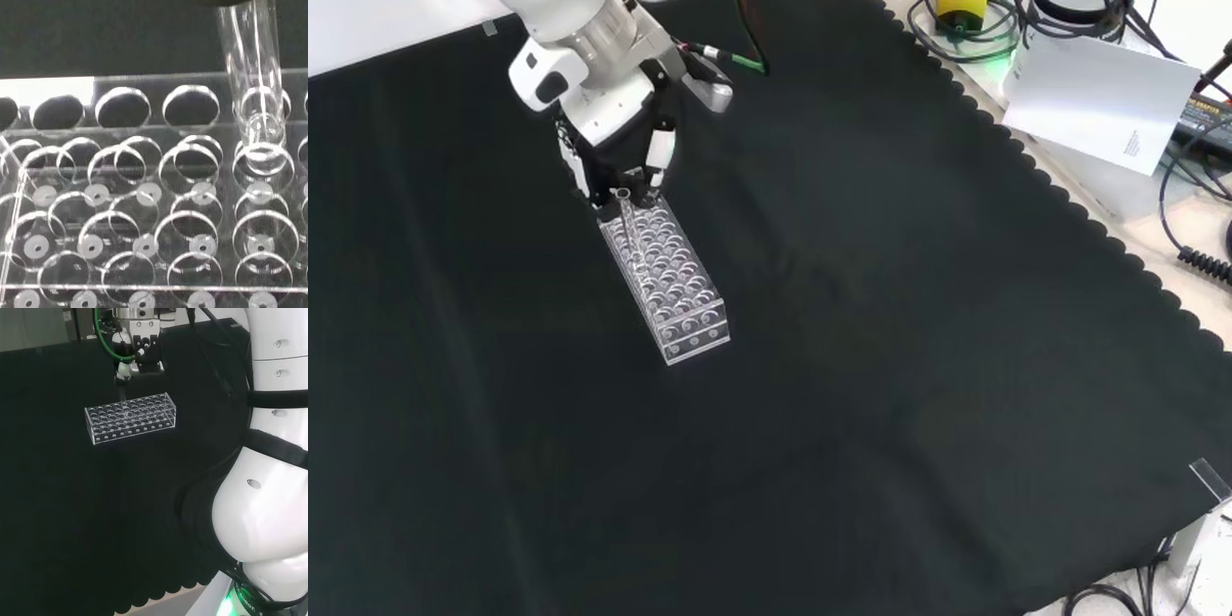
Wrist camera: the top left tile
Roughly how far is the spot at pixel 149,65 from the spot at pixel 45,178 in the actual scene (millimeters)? 81
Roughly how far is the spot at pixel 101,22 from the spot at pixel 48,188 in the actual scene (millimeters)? 104
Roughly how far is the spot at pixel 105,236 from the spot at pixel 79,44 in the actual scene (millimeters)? 113
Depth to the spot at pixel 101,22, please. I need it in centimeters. 33.3
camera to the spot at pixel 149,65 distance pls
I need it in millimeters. 315
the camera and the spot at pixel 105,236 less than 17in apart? yes
